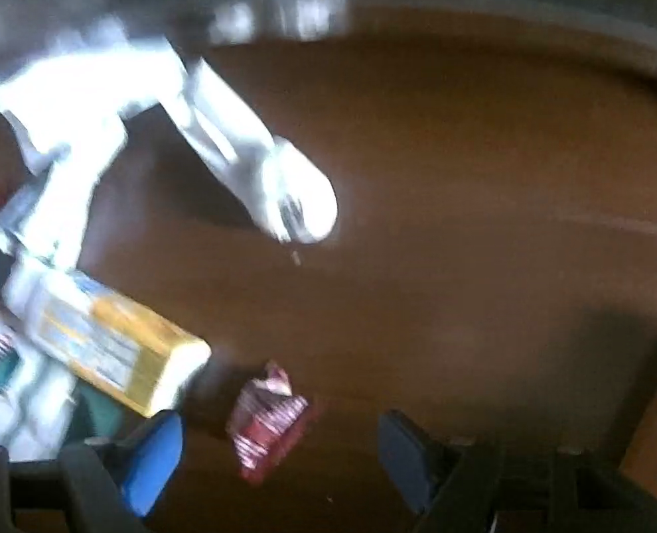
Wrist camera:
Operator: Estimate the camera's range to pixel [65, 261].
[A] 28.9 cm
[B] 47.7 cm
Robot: [A] 28.9 cm
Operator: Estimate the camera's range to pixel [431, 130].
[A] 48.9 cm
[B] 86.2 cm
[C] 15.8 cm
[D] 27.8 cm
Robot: [D] 27.8 cm
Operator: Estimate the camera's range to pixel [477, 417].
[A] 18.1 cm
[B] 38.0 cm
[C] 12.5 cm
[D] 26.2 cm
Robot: [D] 26.2 cm
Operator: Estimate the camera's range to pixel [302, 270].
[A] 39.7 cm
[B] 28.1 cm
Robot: [B] 28.1 cm
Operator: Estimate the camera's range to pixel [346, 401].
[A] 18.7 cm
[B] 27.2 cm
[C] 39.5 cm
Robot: [B] 27.2 cm
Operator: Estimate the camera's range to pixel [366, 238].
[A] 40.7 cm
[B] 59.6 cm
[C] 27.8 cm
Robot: [C] 27.8 cm
